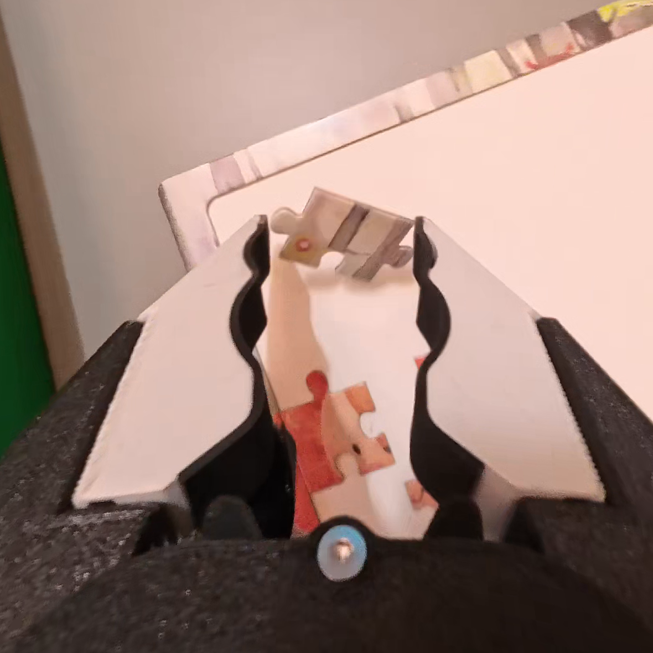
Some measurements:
How far does the camera sit from the puzzle tray at pixel (565, 181)? [cm] Leave out the unit. -> 15.4
Find the depth of pixel (336, 619). [cm] Leave out the unit. -> 5.1
What is the depth value of pixel (271, 56)? [cm] Leave out the unit. -> 16.1
Judging by depth only, is pixel (275, 86) nearer to the viewer than pixel (446, 254)? Write 1 for yes and 0 for no. -> 0
In the actual world, pixel (275, 86) is how far from the puzzle tray at pixel (565, 181)? [cm] Leave out the unit. -> 11.5
Need the closer of pixel (177, 512) and pixel (191, 76) to the camera. -> pixel (177, 512)
distance from camera to pixel (29, 431)? [cm] Leave out the unit. -> 7.5
Measure pixel (177, 512) to pixel (336, 619), straight line. [cm] Leave out the unit. -> 2.8
